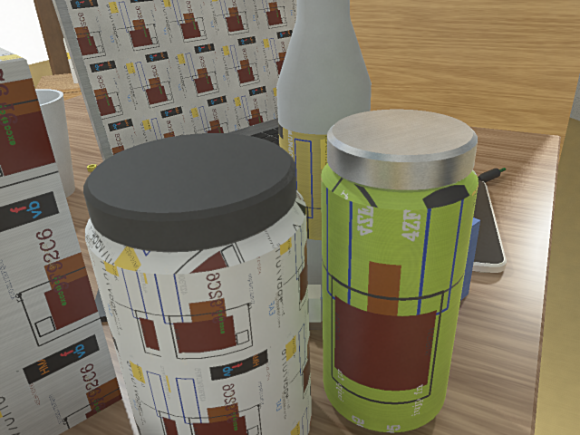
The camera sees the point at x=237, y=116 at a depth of 61 cm.
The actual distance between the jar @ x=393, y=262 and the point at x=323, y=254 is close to 4 cm.
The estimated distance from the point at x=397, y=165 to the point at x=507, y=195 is 34 cm.
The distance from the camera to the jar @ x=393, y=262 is 20 cm.
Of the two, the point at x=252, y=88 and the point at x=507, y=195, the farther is the point at x=252, y=88.
